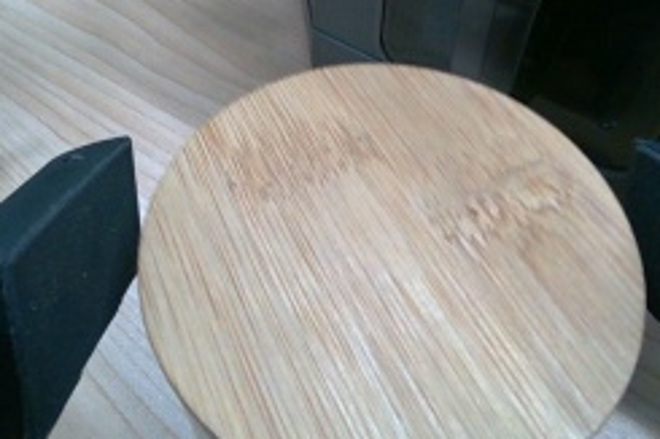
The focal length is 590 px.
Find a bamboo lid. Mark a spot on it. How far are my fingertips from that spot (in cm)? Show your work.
Where the fingertips would meet: at (371, 170), depth ≈ 11.2 cm
Bamboo lid: at (391, 276), depth ≈ 6.8 cm
Ahead = object depth - fingertip depth = 6.8 - 11.2 = -4.4 cm
Right of the fingertips ≈ -0.1 cm
Down from the fingertips ≈ 1.0 cm
Straight-line distance = √(ahead² + right² + down²) = √((-4.4)² + (-0.1)² + 1.0²) = 4.5 cm
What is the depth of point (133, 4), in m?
0.245
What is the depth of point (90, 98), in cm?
20.4
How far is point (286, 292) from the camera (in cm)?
6.7
